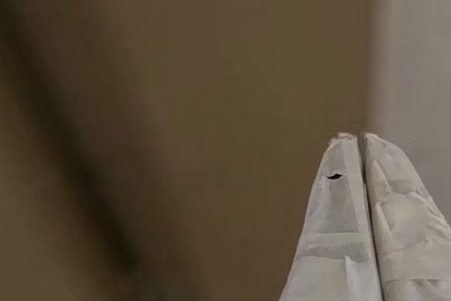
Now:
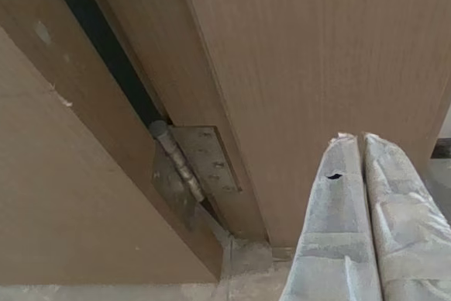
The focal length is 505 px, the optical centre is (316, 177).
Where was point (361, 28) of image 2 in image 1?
[286, 167]
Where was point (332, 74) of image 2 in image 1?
[270, 206]
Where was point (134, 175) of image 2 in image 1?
out of view
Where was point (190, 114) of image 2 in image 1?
[158, 254]
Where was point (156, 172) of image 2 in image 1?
out of view
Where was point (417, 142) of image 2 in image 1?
hidden
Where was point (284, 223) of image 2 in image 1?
out of view
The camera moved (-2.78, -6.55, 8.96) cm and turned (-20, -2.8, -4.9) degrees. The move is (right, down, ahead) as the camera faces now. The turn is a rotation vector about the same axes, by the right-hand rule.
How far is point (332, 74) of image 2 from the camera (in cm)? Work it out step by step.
Same point in image 1: (270, 206)
Lens distortion: small
Corrected for the turn = (270, 206) rotated by (20, 2.8, 4.9) degrees = (299, 23)
Disparity in y = 23 − 74 = -51 px
Pixels from centre = 23 − 177 = -154 px
Depth = (focal length × move down − pixels from centre × move ahead) ÷ disparity = (505 × (-6.55) − (-154) × 8.96) ÷ (-51) = (-3307.75 − (-1379.84)) ÷ (-51) = -1927.91 ÷ (-51) = 37.8 cm
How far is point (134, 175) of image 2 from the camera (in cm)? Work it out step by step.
Same point in image 1: out of view, so can't triangulate
Depth by eye ≈ 42.1 cm
